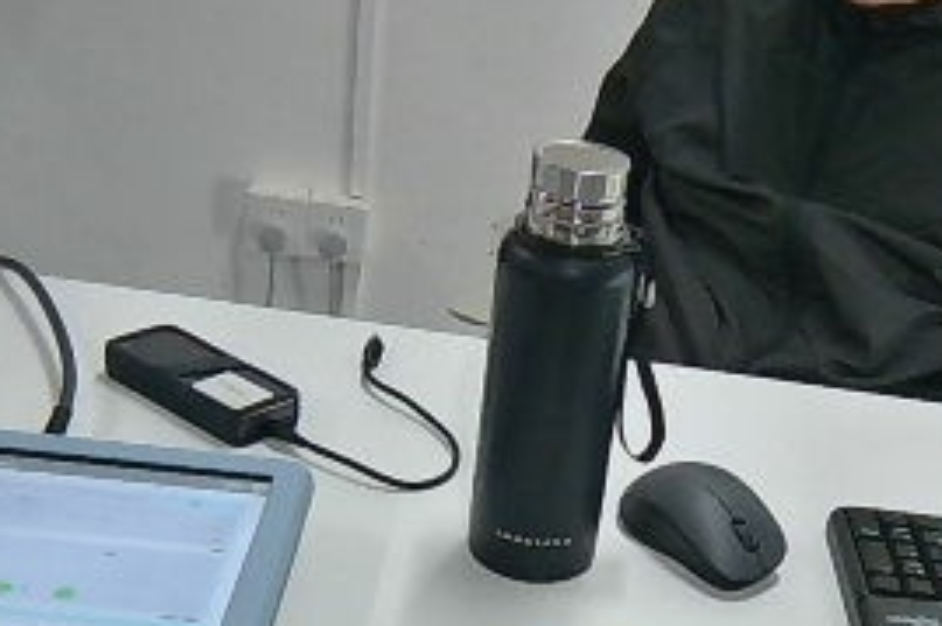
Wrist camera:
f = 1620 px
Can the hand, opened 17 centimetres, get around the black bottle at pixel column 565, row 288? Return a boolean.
True
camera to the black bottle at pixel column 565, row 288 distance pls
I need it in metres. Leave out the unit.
0.780
